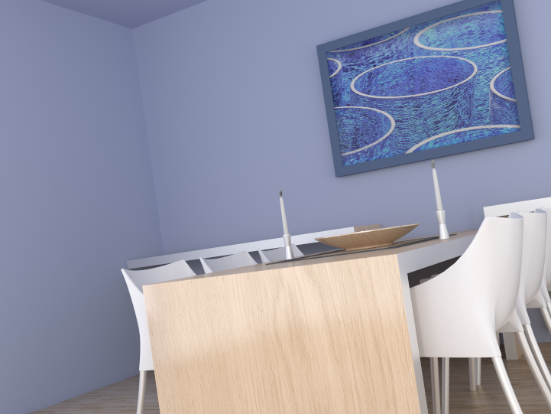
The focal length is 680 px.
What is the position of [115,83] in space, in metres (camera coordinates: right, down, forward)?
(-1.24, -0.95, 5.21)

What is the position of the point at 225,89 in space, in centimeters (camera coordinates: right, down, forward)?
(-37, -87, 510)

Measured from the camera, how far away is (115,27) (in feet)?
17.5

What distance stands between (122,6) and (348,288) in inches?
142

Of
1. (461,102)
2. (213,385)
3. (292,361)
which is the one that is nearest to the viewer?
(292,361)

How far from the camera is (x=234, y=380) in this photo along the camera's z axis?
2347 millimetres

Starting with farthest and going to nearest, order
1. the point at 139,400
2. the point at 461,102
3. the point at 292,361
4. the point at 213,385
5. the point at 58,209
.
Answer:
the point at 58,209 > the point at 461,102 > the point at 139,400 > the point at 213,385 > the point at 292,361

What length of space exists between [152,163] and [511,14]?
2841 millimetres

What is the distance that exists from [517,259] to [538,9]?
2.38m

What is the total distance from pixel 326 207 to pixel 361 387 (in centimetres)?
266

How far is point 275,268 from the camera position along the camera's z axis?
2.26 metres

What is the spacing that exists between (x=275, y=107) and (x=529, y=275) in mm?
2623

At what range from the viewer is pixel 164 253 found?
541 cm

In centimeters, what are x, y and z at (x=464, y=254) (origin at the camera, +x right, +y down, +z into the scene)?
(58, 15, 213)

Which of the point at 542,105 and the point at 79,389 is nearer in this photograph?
the point at 542,105

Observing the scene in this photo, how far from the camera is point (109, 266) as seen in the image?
4.83 meters

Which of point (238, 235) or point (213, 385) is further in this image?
point (238, 235)

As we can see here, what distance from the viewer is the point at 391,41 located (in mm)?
4415

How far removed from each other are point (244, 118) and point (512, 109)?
187 cm

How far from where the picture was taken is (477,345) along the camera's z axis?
211 centimetres

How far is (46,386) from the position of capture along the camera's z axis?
4.16 meters

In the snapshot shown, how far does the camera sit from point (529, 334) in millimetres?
2598

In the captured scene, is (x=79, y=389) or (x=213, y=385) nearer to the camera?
(x=213, y=385)
